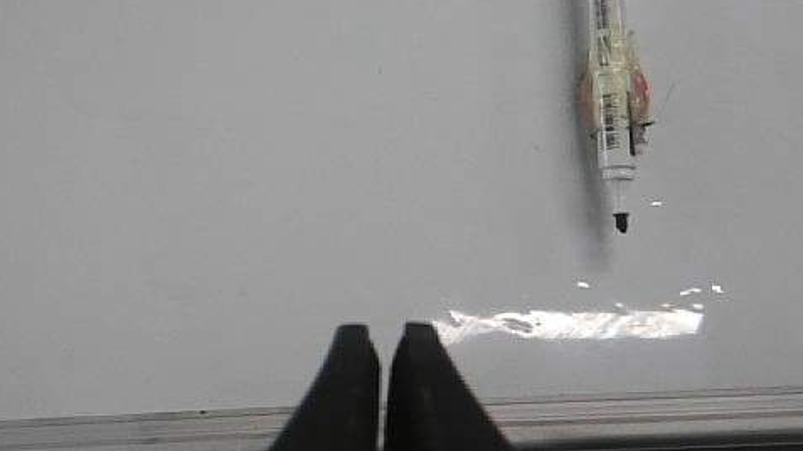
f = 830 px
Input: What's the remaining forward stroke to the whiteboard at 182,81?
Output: 26.0 cm
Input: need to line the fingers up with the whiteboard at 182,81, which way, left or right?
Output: left
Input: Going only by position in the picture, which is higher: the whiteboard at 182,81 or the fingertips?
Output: the whiteboard at 182,81
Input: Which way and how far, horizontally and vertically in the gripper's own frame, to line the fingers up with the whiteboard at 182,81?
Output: left: 8.6 cm and down: 3.0 cm
